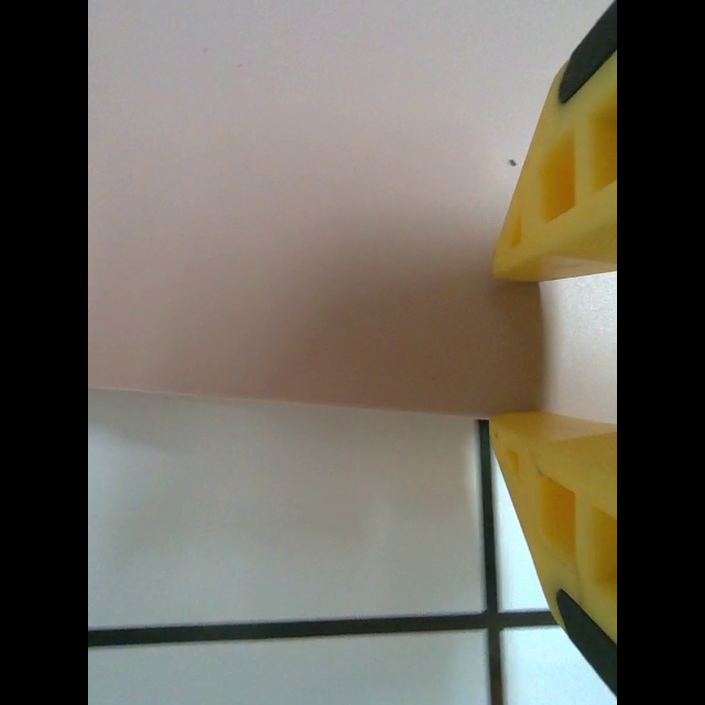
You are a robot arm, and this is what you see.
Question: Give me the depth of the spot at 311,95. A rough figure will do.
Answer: Maybe 0.11 m.

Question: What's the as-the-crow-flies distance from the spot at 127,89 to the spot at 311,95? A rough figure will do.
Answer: Somewhere around 0.05 m.

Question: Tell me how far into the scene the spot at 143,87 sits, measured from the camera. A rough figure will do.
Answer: Around 0.11 m.

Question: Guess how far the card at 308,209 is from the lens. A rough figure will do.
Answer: I'd say 0.11 m.

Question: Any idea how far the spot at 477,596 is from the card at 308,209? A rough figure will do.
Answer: About 0.10 m apart.

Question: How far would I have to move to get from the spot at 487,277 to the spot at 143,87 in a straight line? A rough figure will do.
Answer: I'd say 0.10 m.

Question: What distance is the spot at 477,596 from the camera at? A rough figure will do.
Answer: It's about 0.10 m away.

